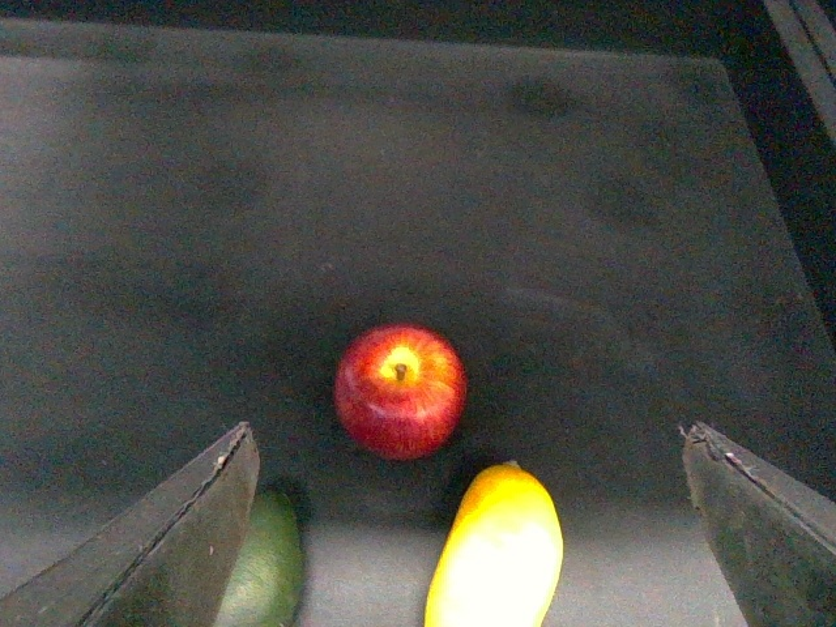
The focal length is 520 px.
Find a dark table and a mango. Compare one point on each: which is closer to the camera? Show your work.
Dark table: at (393, 171), depth ≈ 45.1 cm
Mango: at (497, 555), depth ≈ 25.2 cm
Comparison: 25.2 < 45.1
Closer: mango
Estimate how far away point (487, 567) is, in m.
0.249
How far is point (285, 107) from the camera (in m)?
0.490
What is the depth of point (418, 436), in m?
0.280
